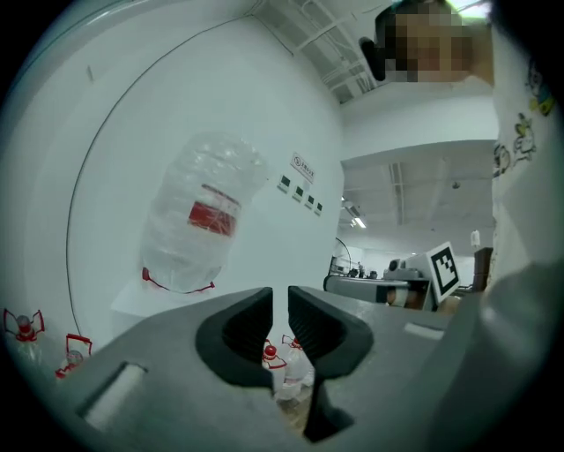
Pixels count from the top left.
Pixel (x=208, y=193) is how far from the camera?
289 mm

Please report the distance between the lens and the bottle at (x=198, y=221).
278 mm

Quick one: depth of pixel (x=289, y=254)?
848 mm

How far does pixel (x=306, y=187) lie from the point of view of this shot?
946 mm

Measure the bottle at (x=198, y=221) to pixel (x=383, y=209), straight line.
5567 mm

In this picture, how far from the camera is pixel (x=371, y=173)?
2930 mm

